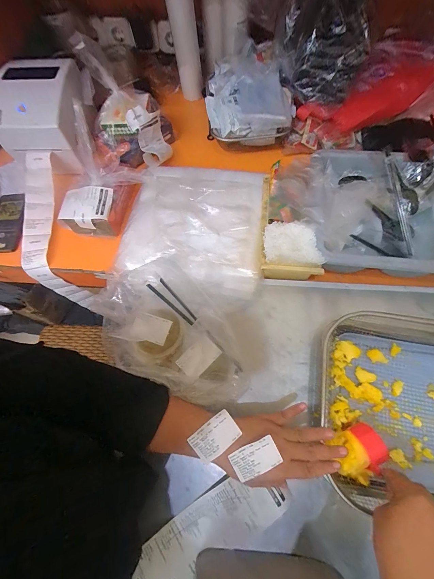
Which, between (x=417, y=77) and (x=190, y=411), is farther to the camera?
(x=417, y=77)

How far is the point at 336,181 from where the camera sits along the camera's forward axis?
0.55 meters

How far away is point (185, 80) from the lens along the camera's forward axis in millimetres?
756

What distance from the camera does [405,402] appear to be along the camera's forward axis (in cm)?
43.1

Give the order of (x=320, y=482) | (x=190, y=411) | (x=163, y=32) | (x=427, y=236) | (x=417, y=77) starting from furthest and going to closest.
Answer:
1. (x=163, y=32)
2. (x=417, y=77)
3. (x=427, y=236)
4. (x=320, y=482)
5. (x=190, y=411)

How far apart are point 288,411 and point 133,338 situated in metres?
0.26

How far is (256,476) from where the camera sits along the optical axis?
0.32 meters

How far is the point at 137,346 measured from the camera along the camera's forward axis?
38.6 cm

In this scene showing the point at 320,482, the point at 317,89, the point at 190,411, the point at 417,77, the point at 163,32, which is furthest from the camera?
the point at 163,32

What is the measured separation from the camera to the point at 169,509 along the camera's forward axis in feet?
1.31

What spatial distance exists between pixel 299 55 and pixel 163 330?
0.65 m

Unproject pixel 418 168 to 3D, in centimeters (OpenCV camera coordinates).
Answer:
(42.2, -25.4, 54.0)

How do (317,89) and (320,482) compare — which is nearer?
(320,482)

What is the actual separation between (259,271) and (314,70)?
46.3 centimetres

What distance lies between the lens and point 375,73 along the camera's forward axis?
64.4cm

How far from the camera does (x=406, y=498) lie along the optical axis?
275 mm

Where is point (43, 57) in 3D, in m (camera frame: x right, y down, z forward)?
(-0.409, -0.547, 0.606)

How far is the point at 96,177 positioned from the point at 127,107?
0.20m

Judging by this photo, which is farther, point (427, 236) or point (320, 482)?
point (427, 236)

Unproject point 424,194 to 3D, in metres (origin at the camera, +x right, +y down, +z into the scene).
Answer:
(0.433, -0.197, 0.537)

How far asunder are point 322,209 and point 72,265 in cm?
54.3

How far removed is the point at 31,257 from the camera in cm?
58.8

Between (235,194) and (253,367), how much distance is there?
0.37 meters
